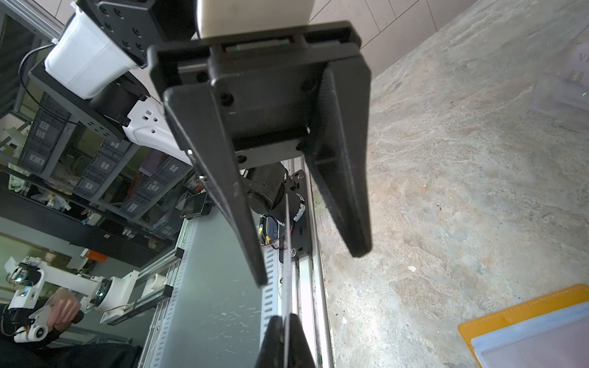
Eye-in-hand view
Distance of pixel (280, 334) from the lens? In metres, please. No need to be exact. Around 0.08 metres.
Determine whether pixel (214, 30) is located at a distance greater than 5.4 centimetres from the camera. yes
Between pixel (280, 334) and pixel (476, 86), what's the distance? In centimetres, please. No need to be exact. approx 46 centimetres
